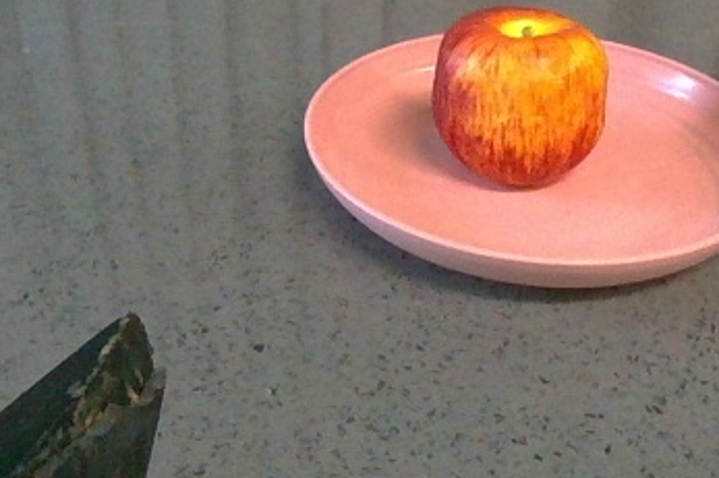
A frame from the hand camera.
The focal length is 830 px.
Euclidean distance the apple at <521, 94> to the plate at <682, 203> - 83 millimeters
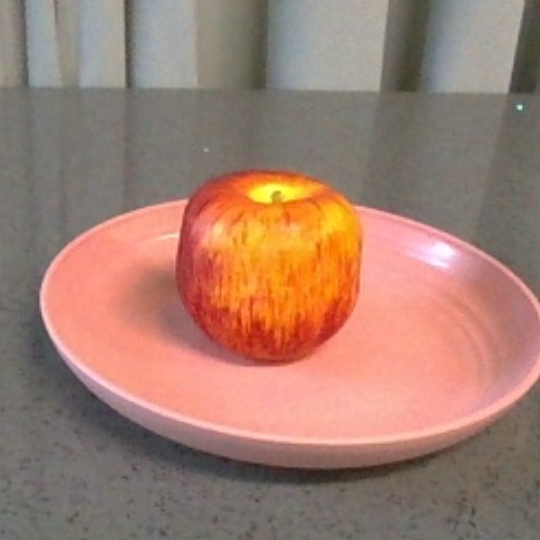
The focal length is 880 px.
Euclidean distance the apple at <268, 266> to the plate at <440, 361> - 86 millimeters
